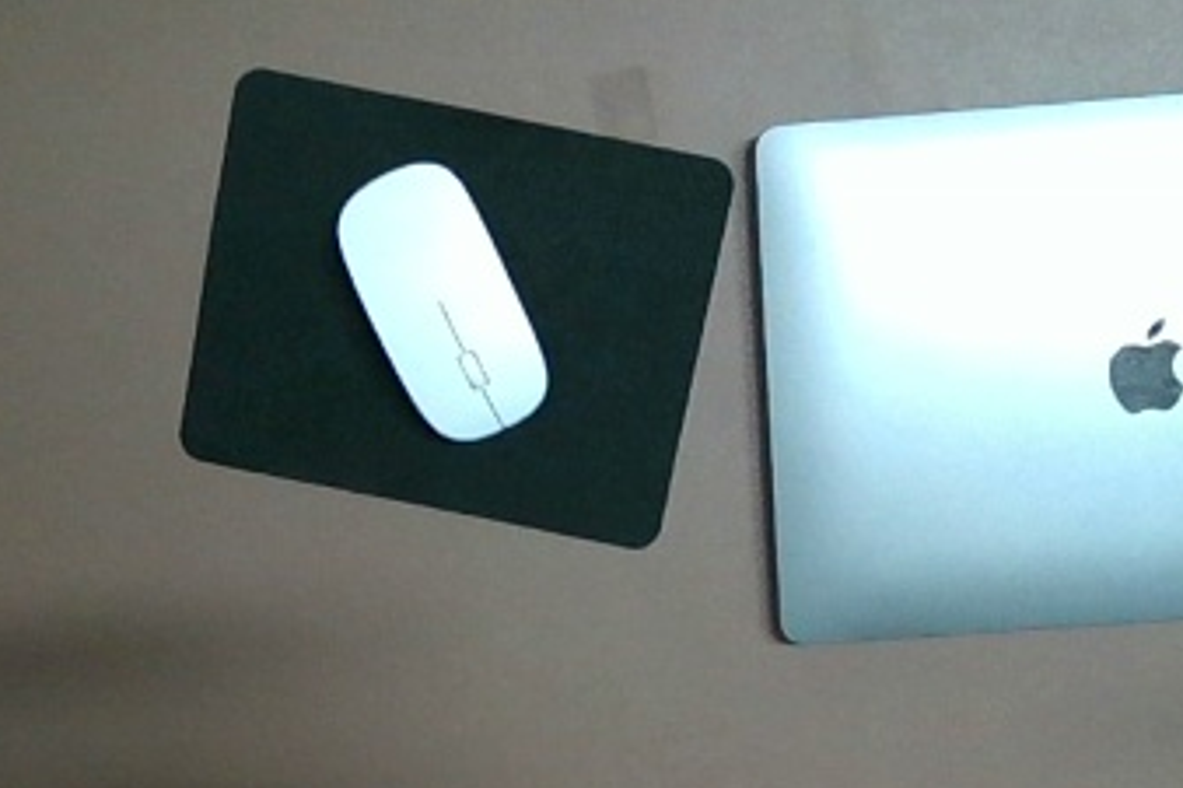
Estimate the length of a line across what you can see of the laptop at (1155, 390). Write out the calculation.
Physical size ≈ 21.0 cm
Edges: (1135, 98), (1171, 618)
Size in pixels = sqrt((1171 - 1135)^2 + (618 - 98)^2) = 521 px
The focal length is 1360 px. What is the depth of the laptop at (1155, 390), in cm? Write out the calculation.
Distance = focal length * physical size / size in pixels = 1360 * 21.0 / 521 = 54.8 cm
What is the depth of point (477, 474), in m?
0.57
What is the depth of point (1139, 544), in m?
0.56
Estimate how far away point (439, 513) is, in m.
0.57
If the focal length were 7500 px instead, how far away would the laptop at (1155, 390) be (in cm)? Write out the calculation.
Distance = focal length * physical size / size in pixels = 7500 * 21.0 / 521 = 302.3 cm
